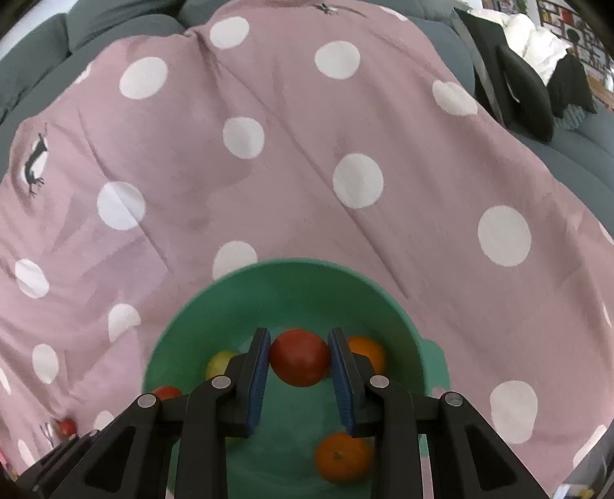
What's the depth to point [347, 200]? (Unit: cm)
About 31.0 cm.
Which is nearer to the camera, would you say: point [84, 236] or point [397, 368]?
Point [397, 368].
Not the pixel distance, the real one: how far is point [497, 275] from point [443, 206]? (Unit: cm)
About 10.0 cm.
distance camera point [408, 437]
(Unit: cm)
About 4.9 cm.
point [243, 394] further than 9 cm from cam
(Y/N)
N.
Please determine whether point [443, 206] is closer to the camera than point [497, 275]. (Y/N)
N.
